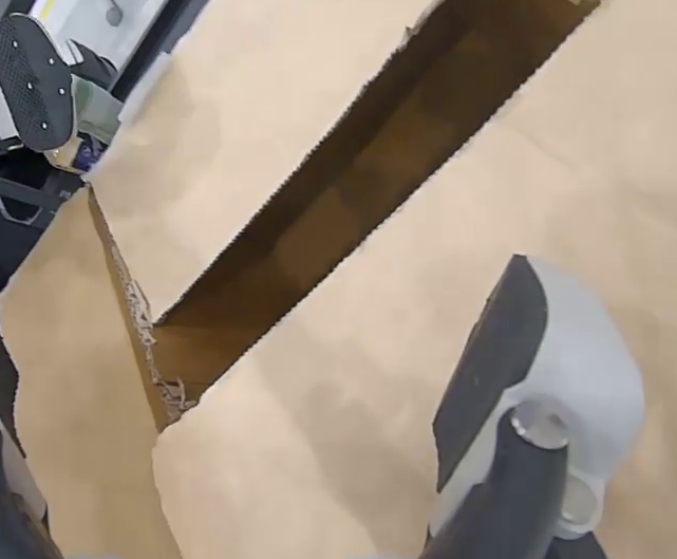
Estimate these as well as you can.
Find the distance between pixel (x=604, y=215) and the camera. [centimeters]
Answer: 13.9
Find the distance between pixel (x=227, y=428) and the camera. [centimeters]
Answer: 19.7
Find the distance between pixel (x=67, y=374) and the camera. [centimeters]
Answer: 26.5
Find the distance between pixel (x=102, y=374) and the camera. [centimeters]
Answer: 24.8
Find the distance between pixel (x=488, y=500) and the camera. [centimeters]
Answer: 7.2
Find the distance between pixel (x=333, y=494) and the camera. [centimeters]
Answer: 17.0
